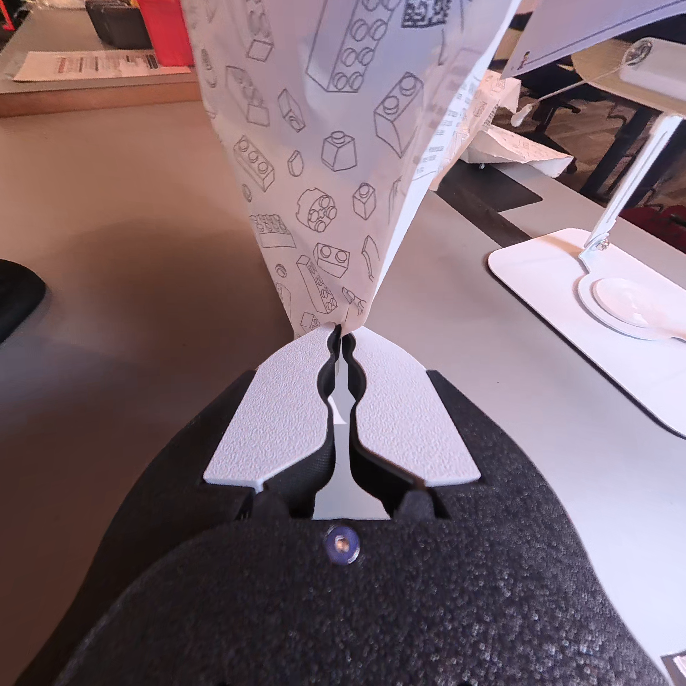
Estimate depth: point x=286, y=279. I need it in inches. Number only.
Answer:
5.8
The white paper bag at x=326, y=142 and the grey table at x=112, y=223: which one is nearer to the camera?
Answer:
white paper bag
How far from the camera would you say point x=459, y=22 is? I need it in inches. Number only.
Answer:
2.6
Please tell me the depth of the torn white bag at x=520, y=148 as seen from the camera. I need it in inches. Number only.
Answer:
16.0
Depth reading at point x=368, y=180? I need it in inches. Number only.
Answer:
3.7
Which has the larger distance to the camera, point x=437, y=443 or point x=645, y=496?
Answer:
point x=645, y=496
